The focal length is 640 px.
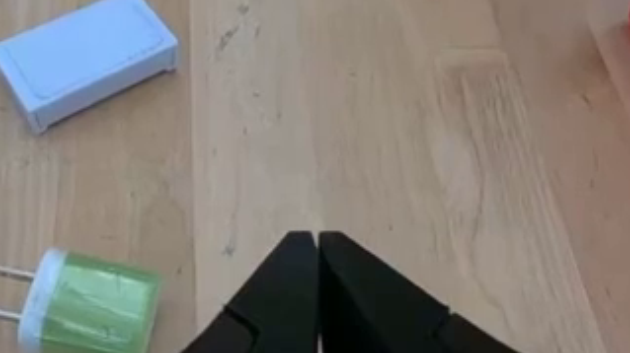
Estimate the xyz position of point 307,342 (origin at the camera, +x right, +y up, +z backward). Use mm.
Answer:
(-1, -17, -68)

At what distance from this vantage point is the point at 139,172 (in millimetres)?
228

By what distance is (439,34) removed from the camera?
29.0 cm

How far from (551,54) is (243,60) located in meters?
0.14

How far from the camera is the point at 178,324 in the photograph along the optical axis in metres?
0.21

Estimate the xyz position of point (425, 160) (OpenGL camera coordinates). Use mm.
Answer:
(43, 6, -257)

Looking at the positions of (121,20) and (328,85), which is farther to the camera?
(328,85)

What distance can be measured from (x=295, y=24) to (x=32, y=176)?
127 mm

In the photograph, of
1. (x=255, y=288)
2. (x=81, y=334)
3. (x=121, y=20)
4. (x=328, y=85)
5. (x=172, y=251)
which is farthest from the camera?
(x=328, y=85)

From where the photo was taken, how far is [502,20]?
303 millimetres

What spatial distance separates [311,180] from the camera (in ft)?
0.79

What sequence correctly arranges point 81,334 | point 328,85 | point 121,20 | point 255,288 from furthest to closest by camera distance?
point 328,85 > point 121,20 > point 81,334 > point 255,288

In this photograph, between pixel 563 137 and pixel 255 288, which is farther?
pixel 563 137

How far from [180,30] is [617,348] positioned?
7.98 inches

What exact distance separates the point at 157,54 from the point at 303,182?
0.07m

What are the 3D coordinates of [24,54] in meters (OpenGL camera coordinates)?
(-0.106, 0.045, -0.223)

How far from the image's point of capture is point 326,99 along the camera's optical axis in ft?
0.86

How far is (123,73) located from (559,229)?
17.6cm

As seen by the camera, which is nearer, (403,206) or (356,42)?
(403,206)

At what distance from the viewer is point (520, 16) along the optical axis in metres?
0.31

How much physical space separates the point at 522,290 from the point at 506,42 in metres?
0.12

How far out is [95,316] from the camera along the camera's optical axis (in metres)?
0.17

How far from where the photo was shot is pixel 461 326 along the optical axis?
2.88 inches
